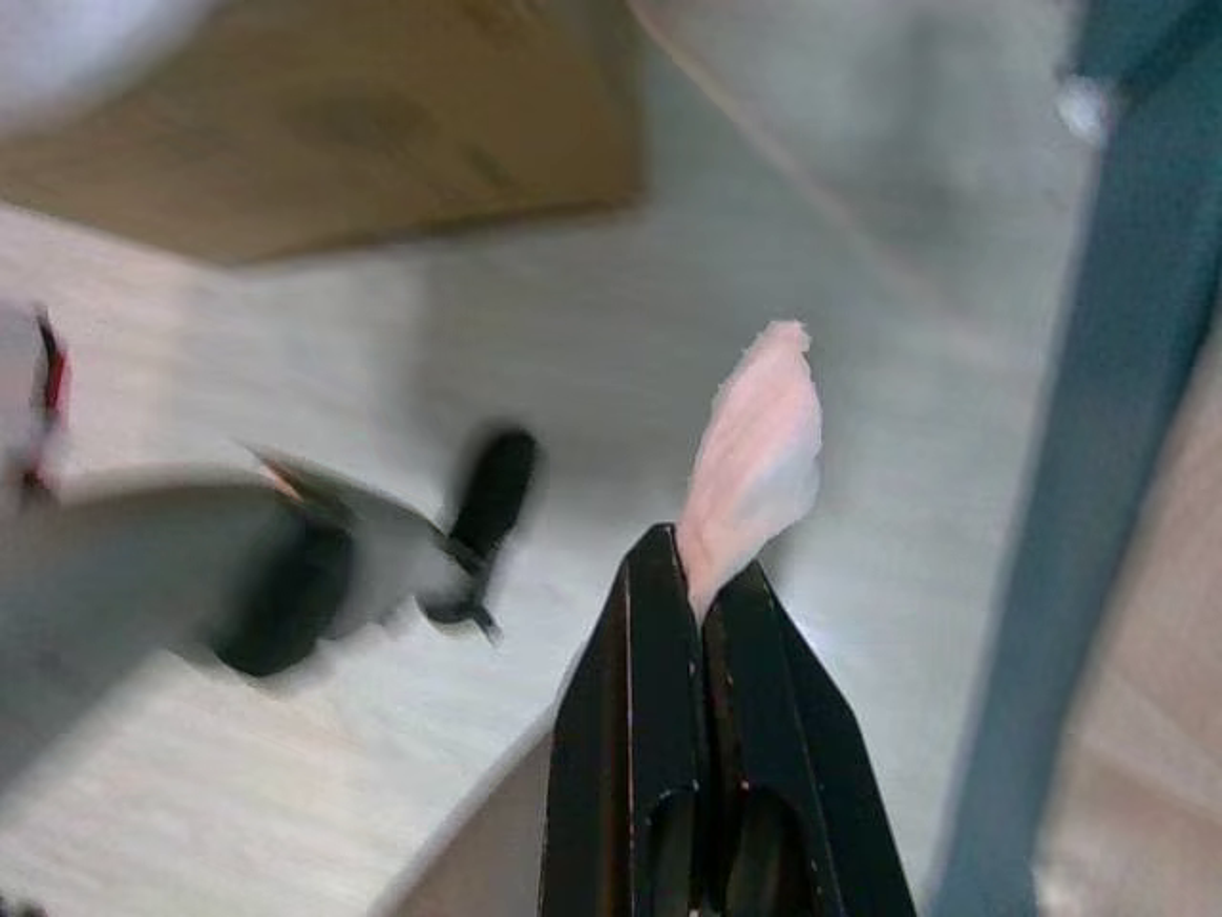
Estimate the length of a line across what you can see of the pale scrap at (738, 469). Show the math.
Physical span ≈ 1.6 cm
Endpoints: (695, 457), (816, 492)
Span in pixels = √((816 - 695)² + (492 - 457)²) = 126 px
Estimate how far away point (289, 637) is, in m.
0.340
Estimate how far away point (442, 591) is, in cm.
53.7
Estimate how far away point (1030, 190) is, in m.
0.555
